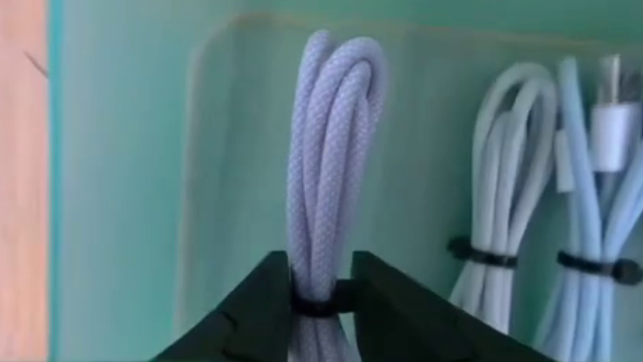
The range from the camera to the spot at x=62, y=81 is 124mm.
The distance from the camera to the spot at x=214, y=341 comes out to 63mm.
From the viewpoint of this photo, the spot at x=123, y=361 is 134mm away.
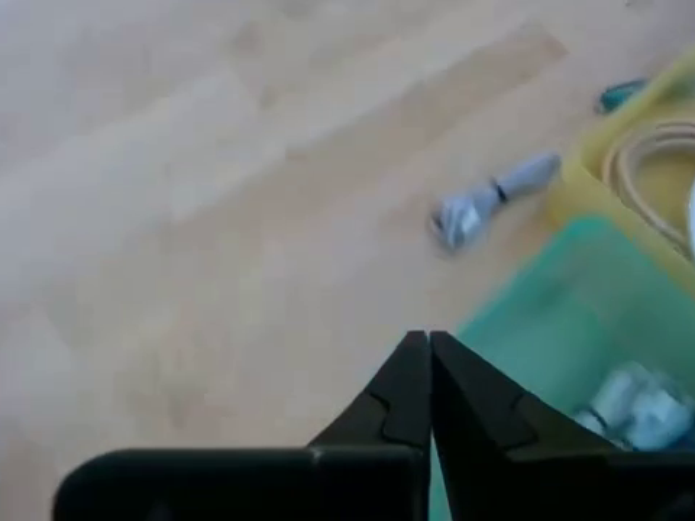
The range from the camera to the small grey USB connector at x=493, y=198 is 323mm.
The distance from the camera to the spot at x=605, y=87 comes out to 379mm.
From the viewpoint of this photo, the spot at x=430, y=174 is 345mm away.
